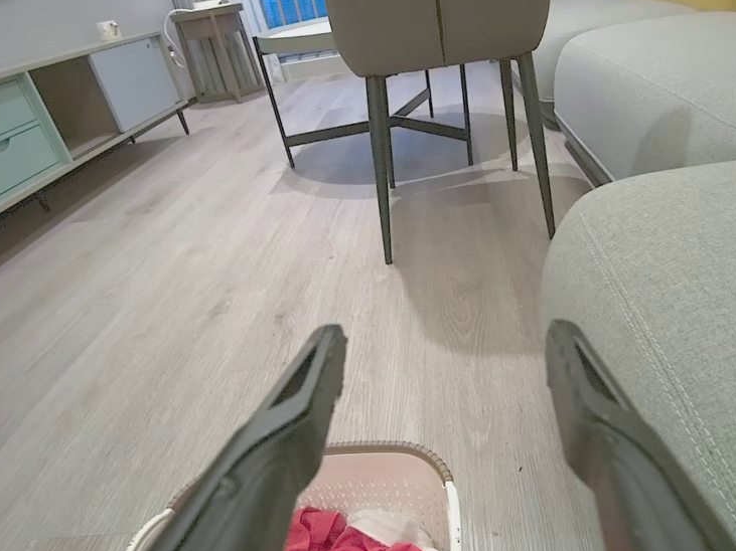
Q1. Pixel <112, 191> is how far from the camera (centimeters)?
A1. About 213cm

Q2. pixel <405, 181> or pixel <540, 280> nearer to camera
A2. Pixel <540, 280>

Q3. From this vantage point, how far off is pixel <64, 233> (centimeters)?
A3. About 182cm

